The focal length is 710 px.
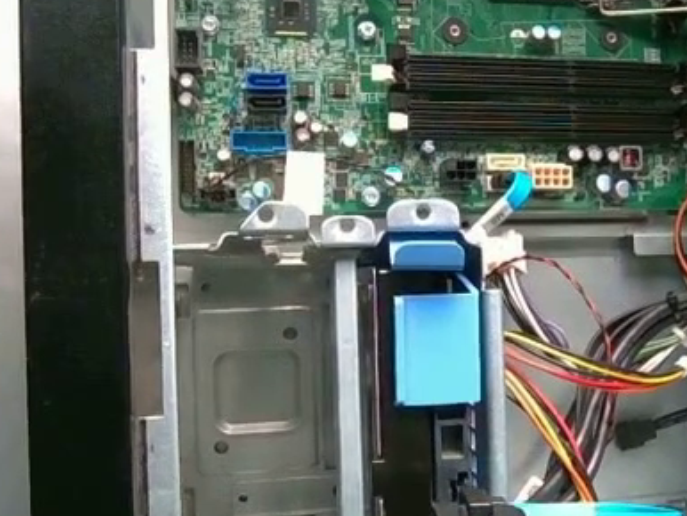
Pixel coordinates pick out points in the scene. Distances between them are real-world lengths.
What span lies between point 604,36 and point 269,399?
224 mm

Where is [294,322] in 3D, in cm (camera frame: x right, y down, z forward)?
(-2.1, 2.9, 31.5)

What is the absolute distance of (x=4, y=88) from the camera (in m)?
0.32

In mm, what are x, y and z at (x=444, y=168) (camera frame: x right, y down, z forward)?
(44, -39, 301)

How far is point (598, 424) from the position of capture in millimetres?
266

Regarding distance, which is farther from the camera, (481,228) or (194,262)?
(194,262)

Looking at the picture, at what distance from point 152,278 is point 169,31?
180mm

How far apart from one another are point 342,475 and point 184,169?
0.556 ft

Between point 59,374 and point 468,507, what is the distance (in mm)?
90

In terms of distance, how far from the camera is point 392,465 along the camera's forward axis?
0.17 m

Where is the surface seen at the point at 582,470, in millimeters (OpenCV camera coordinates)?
(88, 79, 251)

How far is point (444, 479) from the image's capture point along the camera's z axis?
0.551 ft

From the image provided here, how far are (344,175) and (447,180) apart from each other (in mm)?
45

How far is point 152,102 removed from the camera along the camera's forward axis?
0.15m

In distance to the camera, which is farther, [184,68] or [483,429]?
[184,68]

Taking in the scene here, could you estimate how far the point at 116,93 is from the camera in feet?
0.47

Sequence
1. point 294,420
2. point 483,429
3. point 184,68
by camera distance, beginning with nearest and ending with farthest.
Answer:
point 483,429, point 184,68, point 294,420

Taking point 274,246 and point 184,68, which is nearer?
point 274,246

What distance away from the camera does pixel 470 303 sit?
16.5cm

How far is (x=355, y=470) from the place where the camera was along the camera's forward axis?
6.54 inches

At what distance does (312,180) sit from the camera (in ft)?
0.80

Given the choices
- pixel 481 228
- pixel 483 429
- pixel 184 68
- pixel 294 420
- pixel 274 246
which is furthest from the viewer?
pixel 294 420

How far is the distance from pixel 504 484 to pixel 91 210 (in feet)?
0.38
